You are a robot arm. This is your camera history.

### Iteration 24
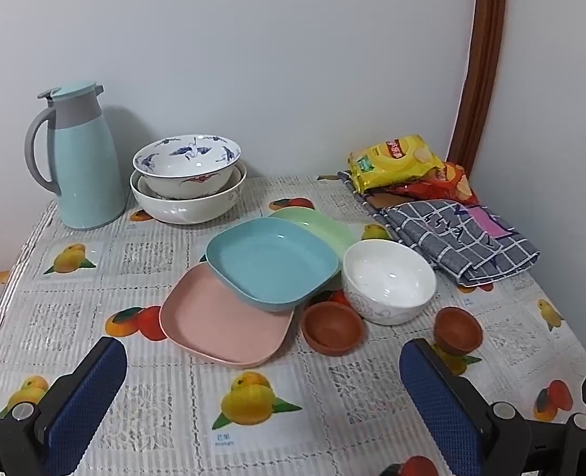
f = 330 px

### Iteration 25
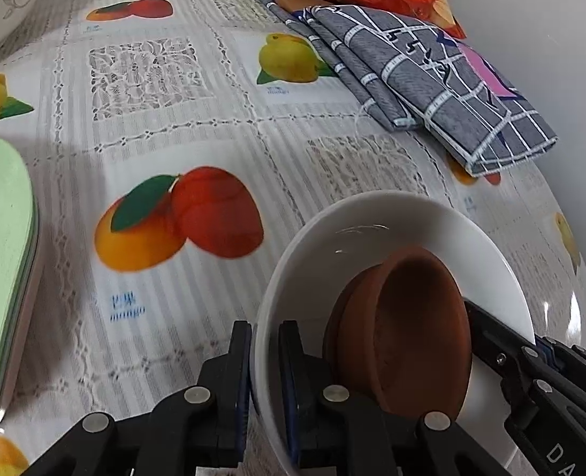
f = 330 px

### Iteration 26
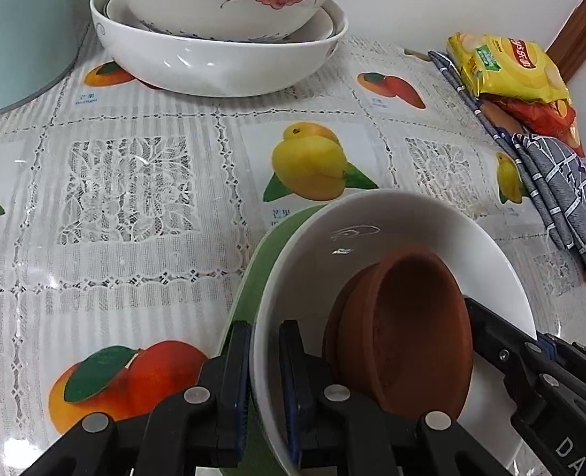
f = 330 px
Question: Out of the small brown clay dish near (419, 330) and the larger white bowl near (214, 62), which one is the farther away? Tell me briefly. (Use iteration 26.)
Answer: Probably the larger white bowl.

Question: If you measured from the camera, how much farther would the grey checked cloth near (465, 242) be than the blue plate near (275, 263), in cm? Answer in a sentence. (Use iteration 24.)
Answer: That's about 10.2cm.

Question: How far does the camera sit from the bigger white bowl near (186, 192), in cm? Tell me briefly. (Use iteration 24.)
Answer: 46.8cm from the camera.

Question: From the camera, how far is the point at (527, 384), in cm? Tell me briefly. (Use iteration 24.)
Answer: 31.9cm, roughly.

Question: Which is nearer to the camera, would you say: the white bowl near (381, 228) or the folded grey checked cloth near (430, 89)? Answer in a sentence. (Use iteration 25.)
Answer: The white bowl is closer to the camera.

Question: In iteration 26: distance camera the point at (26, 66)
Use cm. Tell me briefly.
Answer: 15.8cm or so.

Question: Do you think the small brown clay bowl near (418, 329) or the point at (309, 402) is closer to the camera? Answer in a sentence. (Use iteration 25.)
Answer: The point at (309, 402) is closer to the camera.

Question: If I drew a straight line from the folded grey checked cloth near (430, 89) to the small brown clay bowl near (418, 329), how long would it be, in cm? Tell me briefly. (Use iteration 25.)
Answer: Best guess: 16.1cm.

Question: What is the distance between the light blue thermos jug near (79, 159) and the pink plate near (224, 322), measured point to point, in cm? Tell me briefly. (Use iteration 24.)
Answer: Straight line: 33.2cm.

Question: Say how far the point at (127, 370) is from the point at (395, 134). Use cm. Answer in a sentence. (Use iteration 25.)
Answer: That's roughly 23.0cm.

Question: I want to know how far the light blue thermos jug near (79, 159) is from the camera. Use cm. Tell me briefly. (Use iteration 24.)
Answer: Roughly 41.5cm from the viewpoint.

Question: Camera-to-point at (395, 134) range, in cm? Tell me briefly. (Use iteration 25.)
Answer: About 23.3cm.

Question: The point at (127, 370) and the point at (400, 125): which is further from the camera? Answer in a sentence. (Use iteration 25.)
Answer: That would be the point at (400, 125).

